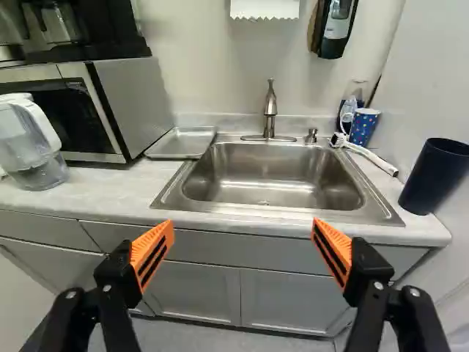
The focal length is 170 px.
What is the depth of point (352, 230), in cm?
39.6
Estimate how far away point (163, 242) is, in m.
0.160
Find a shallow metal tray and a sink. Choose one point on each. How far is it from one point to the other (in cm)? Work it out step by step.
Shallow metal tray: at (181, 143), depth ≈ 77.4 cm
Sink: at (272, 177), depth ≈ 84.9 cm
Difference in the image plane ≈ 44.4 cm
Depth difference = 84.9 − 77.4 = 7.5 cm
Distance = √(difference in the image plane² + depth difference²) = √(44.4² + 7.5²) = 45.0 cm
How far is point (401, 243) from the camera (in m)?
0.393
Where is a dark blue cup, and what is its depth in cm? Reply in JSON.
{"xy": [436, 177], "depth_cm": 35.9}
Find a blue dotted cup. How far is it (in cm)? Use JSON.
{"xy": [364, 127], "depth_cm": 67.0}
